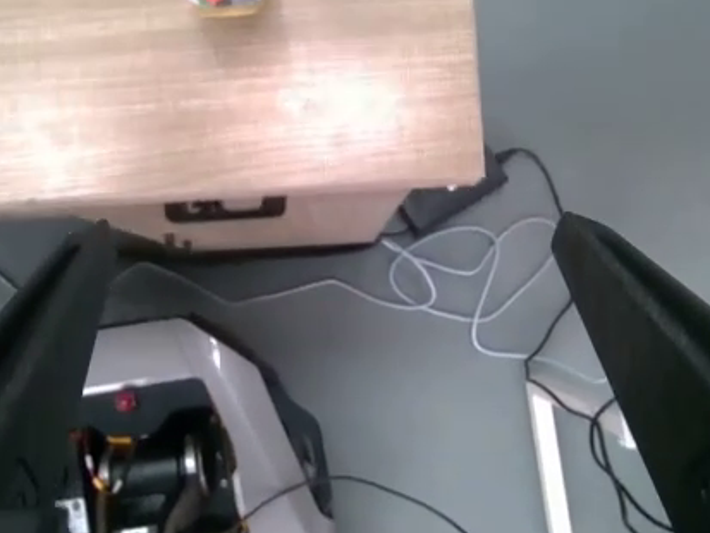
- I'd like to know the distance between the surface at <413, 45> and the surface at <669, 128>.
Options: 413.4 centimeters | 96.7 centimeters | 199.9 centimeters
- 96.7 centimeters
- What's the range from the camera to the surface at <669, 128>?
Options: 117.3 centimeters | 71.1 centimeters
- 117.3 centimeters
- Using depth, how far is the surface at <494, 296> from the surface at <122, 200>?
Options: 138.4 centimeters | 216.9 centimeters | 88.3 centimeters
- 88.3 centimeters
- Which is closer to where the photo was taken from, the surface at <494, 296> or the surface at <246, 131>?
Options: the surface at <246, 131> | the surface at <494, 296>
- the surface at <246, 131>
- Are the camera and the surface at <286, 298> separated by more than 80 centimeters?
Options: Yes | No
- Yes
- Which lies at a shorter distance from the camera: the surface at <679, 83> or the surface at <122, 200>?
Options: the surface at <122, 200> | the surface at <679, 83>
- the surface at <122, 200>
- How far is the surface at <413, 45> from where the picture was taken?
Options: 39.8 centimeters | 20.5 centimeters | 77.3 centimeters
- 39.8 centimeters
